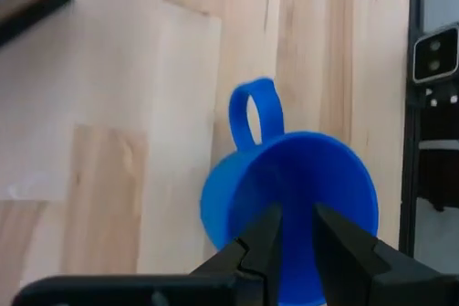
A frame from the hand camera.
A hand reaching in from which edge of the photo is less likely to knock the blue mug at 299,170, right or left?
=> Left
If you kept only the pixel columns with index above width / 2, would the blue mug at 299,170 still be visible?
=> Yes
